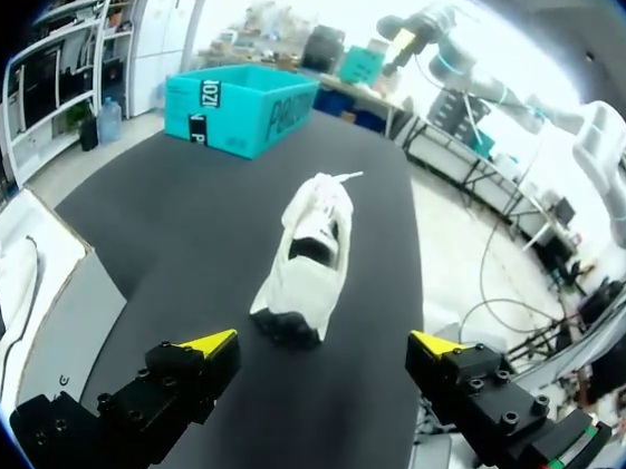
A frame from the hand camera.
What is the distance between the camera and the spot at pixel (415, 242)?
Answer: 464mm
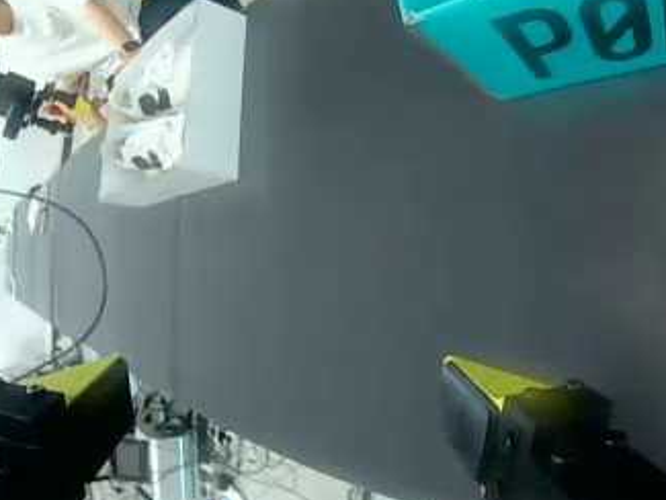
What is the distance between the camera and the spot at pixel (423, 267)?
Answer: 415mm
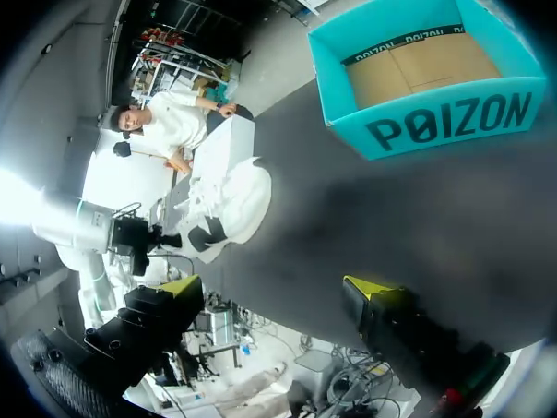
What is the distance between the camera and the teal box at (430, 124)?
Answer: 197mm
